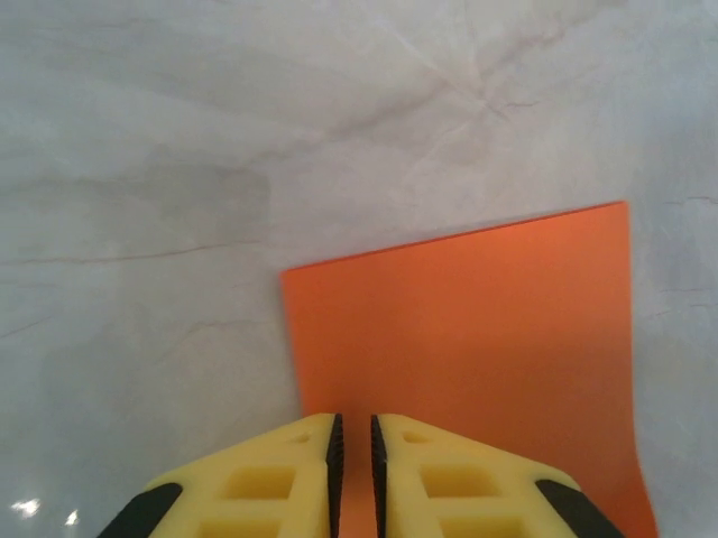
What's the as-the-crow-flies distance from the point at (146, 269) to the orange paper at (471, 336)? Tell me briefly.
Approximately 7.1 cm.
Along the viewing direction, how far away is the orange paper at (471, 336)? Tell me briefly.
10.3 cm from the camera.
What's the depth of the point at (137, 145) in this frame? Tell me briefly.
It's about 7.7 cm away.
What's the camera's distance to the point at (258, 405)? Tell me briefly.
I'd estimate 9.0 cm.
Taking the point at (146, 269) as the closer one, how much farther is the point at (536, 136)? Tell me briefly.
The point at (536, 136) sits 2.6 cm further back.
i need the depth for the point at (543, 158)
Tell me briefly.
It's roughly 10.7 cm from the lens.
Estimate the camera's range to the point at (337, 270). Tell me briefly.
I'd say 9.1 cm.
